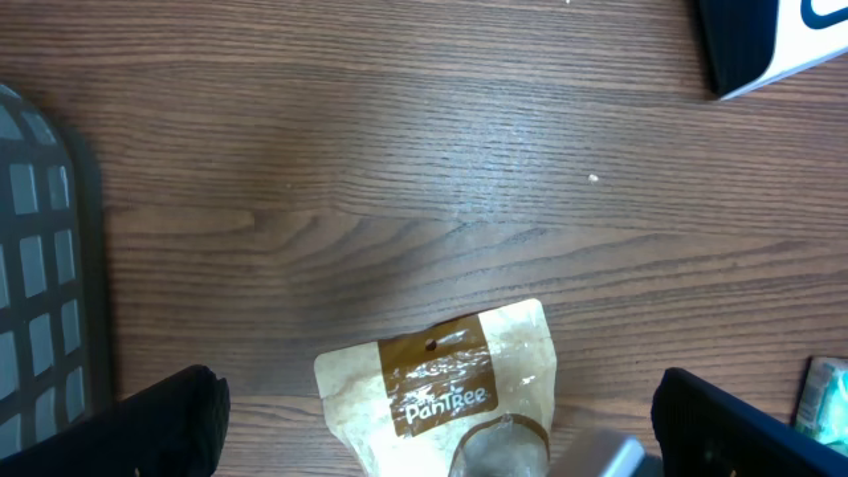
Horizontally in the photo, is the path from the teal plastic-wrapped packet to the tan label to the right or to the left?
Left.

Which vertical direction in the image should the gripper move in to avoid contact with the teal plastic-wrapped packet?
Up.

